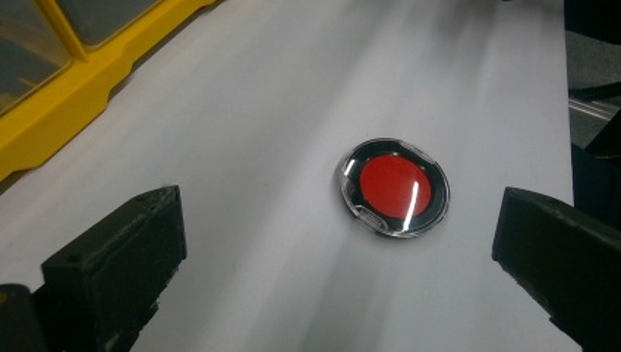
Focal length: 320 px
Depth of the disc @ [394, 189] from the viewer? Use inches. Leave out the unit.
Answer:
6.9
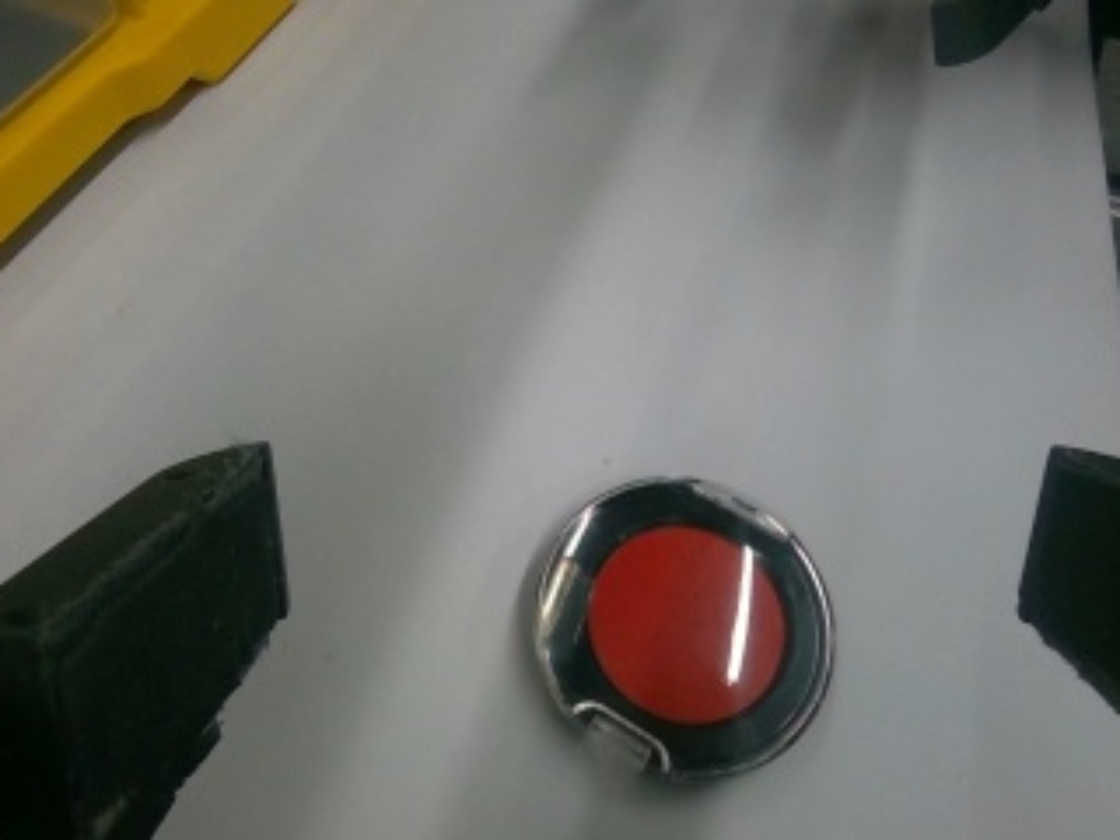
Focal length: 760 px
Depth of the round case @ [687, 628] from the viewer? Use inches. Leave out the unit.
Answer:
6.0
